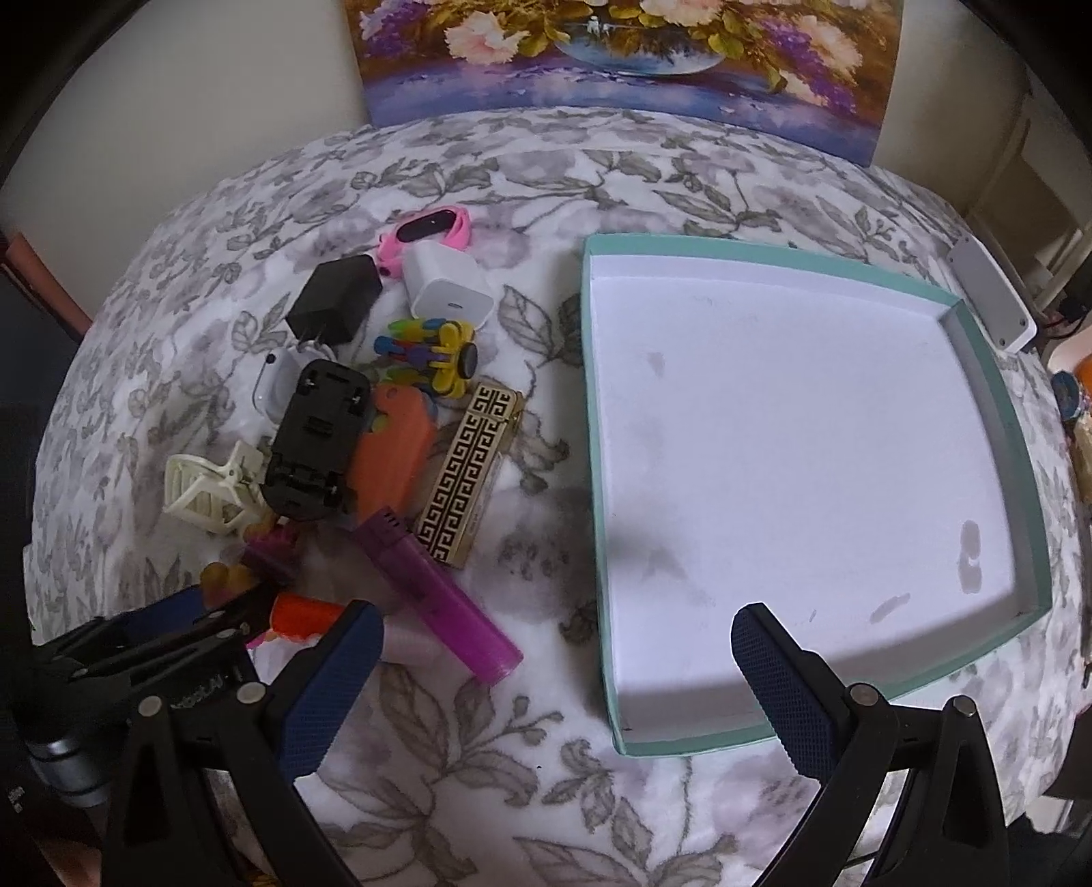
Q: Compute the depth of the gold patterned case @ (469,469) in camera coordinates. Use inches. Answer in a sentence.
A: Looking through the camera, the gold patterned case @ (469,469) is about 6.6 inches away.
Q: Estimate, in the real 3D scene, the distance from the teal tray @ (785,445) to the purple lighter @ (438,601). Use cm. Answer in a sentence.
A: The direct distance between the teal tray @ (785,445) and the purple lighter @ (438,601) works out to 16.5 centimetres.
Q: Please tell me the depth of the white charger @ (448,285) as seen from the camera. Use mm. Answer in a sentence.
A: The z-distance from the camera to the white charger @ (448,285) is 177 millimetres.
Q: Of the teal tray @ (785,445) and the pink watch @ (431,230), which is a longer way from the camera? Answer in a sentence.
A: Looking at the teal tray @ (785,445) and the pink watch @ (431,230), the one further back is the pink watch.
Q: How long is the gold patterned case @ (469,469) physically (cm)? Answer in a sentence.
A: The actual length of the gold patterned case @ (469,469) is close to 7.8 centimetres.
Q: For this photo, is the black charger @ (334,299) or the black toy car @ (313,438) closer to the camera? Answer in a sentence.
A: Of the black charger @ (334,299) and the black toy car @ (313,438), the one in front from the camera's view is the black toy car.
